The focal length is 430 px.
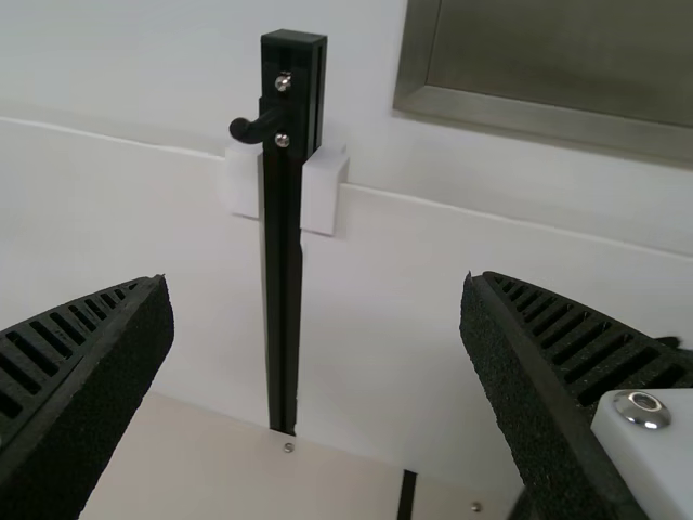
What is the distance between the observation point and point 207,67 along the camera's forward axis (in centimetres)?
48.9

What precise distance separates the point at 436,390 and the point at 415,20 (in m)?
0.386

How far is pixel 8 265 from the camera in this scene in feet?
1.806

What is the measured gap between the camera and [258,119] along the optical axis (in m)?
0.322

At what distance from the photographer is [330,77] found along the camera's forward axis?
46.7cm

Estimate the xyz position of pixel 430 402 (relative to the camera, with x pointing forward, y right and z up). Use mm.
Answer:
(488, 96, -164)

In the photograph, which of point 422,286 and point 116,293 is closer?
point 116,293

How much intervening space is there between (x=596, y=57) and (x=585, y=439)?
447mm

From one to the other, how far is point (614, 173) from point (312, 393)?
0.432 metres

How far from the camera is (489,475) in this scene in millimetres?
533

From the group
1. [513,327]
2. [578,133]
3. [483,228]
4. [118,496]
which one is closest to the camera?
[513,327]

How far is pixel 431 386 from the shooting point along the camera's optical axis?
18.63 inches

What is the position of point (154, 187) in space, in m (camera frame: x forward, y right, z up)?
(0.416, -0.189, 0.070)

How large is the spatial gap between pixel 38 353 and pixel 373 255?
327mm

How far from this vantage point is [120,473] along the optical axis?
1.759ft

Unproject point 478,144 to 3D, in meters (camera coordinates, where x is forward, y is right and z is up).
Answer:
(0.474, 0.146, 0.128)

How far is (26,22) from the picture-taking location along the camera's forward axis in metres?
0.516

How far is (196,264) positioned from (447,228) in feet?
0.885

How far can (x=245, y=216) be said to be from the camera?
0.401 metres

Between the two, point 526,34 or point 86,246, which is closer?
point 526,34

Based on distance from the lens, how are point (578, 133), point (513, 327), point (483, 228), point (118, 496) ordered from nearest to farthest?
point (513, 327) → point (483, 228) → point (578, 133) → point (118, 496)

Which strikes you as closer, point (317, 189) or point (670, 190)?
point (317, 189)

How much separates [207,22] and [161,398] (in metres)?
0.508
